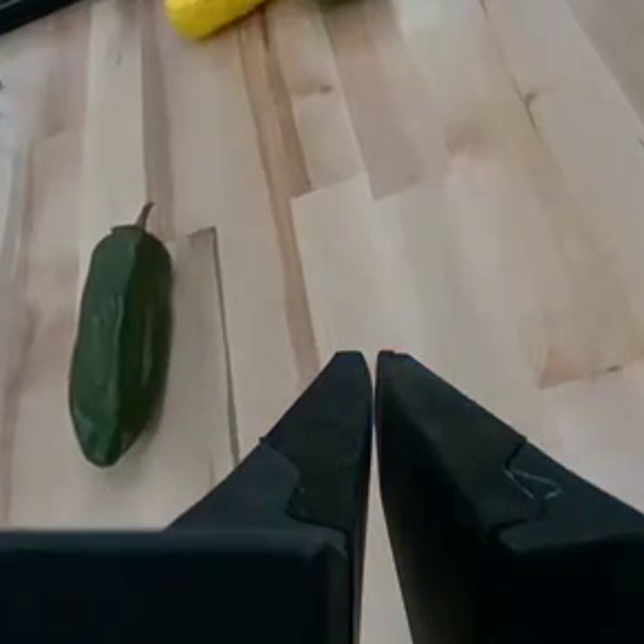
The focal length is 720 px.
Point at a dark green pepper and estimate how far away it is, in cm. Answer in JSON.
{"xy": [126, 305], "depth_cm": 34.6}
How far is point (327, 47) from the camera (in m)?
0.447
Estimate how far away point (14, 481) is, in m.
0.350
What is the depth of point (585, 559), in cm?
4.2
